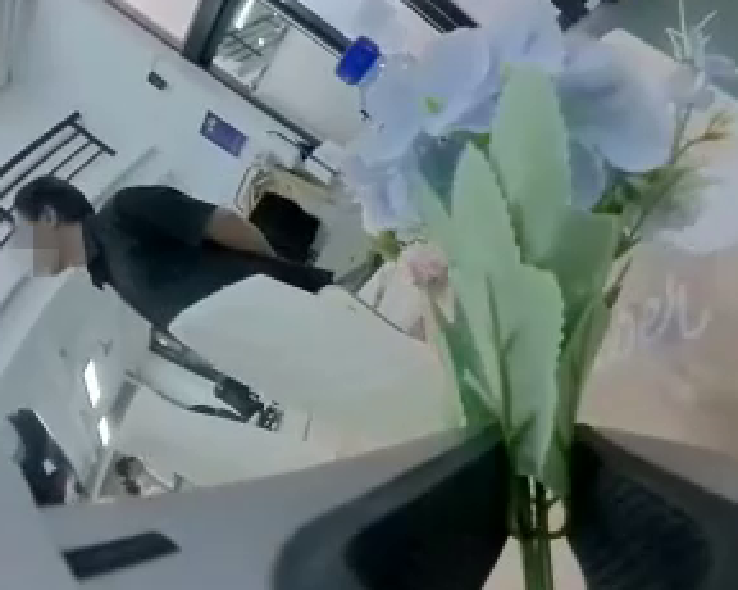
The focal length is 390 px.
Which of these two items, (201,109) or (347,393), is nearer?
(347,393)

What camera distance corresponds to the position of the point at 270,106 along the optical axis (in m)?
3.777

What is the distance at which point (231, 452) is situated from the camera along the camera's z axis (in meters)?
0.455

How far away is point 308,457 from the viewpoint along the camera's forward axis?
1.589 ft

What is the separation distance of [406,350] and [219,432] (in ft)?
1.004

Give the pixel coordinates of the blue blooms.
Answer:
(480, 116)

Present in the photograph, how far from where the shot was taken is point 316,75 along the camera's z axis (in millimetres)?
3415

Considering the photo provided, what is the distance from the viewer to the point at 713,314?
0.452 ft

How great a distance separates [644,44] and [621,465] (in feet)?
1.352

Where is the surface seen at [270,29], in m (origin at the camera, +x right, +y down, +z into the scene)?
(-1.062, -2.290, 3.210)

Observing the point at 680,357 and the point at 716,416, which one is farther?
the point at 680,357

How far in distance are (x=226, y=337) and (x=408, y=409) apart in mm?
116

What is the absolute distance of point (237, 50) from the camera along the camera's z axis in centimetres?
343.9

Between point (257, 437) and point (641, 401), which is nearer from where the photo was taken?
point (641, 401)

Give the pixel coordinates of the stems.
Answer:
(534, 581)

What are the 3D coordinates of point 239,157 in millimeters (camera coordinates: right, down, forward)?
(-1344, -1300, 3925)

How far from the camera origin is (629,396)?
0.171 metres

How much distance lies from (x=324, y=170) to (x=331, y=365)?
337.5 centimetres

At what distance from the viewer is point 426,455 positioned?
8.8 centimetres
